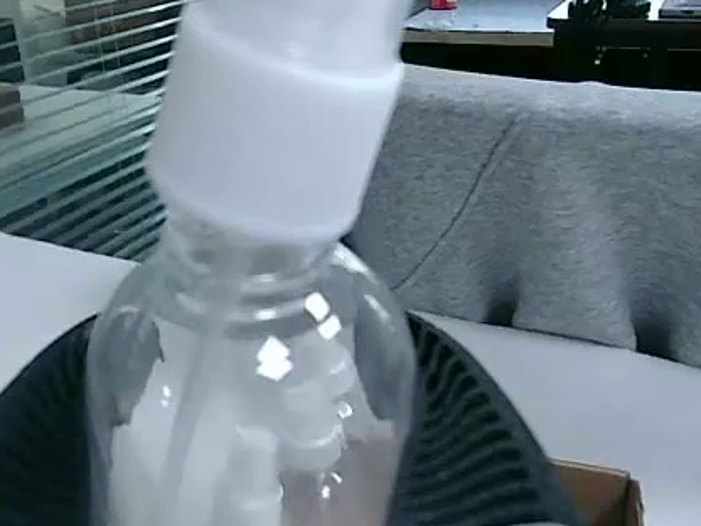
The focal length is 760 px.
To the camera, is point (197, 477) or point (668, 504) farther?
point (668, 504)

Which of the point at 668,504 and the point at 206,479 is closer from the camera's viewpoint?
the point at 206,479

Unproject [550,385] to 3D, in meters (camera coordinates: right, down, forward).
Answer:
(0.140, 0.086, 0.554)

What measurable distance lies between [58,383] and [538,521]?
67 mm

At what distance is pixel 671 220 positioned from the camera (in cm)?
47.9

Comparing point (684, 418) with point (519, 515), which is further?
point (684, 418)

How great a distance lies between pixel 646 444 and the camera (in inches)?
19.57

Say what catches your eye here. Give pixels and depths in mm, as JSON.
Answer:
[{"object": "bottle", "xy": [245, 395], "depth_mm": 102}]

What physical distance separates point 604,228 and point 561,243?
0.026 metres

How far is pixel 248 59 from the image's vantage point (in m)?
0.081

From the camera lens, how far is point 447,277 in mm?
535

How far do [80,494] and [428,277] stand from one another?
0.457 metres

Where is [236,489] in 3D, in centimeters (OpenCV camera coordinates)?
(-1.5, 3.1, 10.3)

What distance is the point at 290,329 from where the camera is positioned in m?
0.103

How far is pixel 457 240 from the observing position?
20.47 inches

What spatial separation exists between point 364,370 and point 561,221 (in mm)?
406

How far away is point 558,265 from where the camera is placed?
1.667ft

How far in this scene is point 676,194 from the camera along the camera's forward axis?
0.470m
